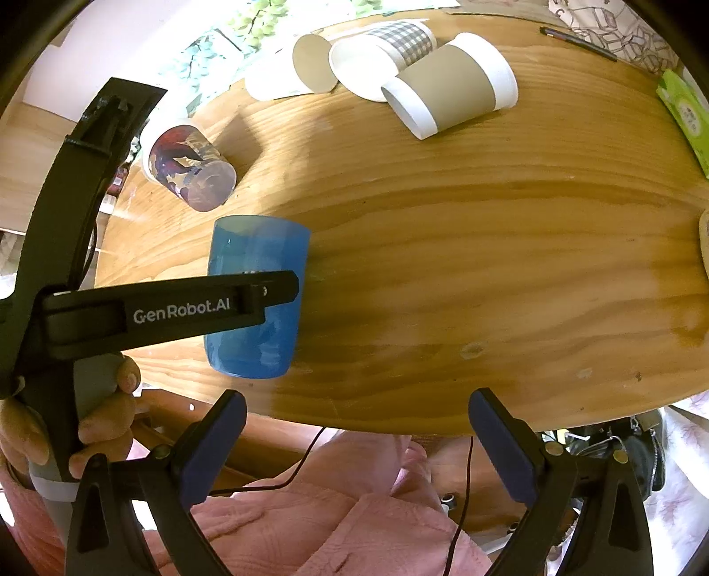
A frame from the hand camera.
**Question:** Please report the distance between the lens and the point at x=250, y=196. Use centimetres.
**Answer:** Roughly 23.2 centimetres.

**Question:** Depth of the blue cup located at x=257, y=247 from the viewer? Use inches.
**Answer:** Around 5.9 inches.

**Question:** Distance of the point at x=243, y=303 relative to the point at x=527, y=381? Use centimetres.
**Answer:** It's about 16.7 centimetres.

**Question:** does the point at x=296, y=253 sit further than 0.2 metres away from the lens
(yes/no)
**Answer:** no

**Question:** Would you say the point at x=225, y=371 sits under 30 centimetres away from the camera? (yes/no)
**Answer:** yes

